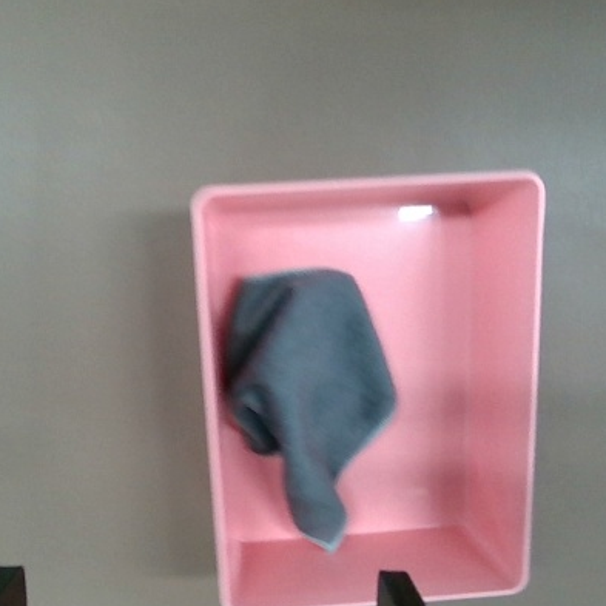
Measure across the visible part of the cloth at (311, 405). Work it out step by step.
True size ≈ 13.6 cm
Endpoints: (242, 431), (391, 376)
Size in pixels = √((391 - 242)² + (431 - 376)²) = 159 px
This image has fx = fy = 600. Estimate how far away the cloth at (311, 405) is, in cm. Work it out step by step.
Distance from the camera = focal length · true size / size in pixels = 600 · 13.6 / 159 = 51.3 cm
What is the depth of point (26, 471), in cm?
52.9
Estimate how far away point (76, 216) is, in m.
0.490
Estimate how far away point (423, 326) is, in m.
0.521
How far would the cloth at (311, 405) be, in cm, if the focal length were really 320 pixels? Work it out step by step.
Distance from the camera = focal length · true size / size in pixels = 320 · 13.6 / 159 = 27.4 cm
